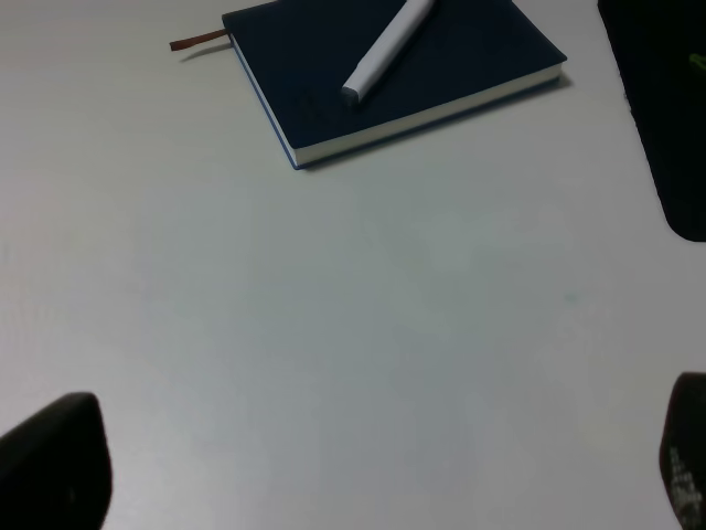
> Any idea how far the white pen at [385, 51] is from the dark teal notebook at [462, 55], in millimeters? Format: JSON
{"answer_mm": 60}
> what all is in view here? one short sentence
A dark blue notebook with a brown ribbon, a white marker with a dark end, a black flat item at the right edge, and dark gripper fingers over a white table.
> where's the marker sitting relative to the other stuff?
The marker is on top of the notebook.
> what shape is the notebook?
Flat and rectangular
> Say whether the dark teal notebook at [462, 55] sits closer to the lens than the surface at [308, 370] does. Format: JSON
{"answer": false}
